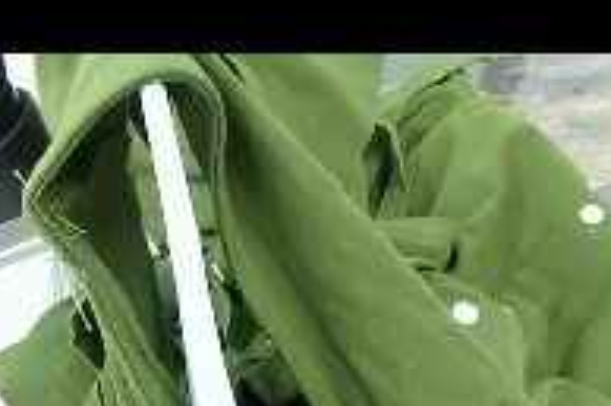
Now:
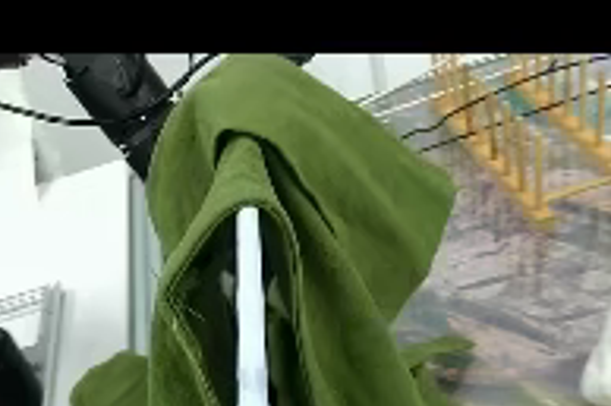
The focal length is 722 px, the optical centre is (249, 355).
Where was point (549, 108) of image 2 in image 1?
out of view
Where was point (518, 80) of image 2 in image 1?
out of view
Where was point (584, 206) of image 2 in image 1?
out of view
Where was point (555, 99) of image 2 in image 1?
out of view
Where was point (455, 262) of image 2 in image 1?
out of view
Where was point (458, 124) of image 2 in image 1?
out of view
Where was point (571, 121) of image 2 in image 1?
out of view
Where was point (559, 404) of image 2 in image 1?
out of view
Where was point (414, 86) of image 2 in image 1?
out of view
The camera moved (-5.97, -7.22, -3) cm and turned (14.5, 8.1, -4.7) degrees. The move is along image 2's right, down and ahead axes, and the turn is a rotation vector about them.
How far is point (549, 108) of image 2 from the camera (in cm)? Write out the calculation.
Match in image 1: out of view, so can't triangulate
Depth by eye ~ 90.2 cm
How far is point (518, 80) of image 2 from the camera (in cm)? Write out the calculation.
Match in image 1: out of view, so can't triangulate
Depth by eye ~ 96.8 cm
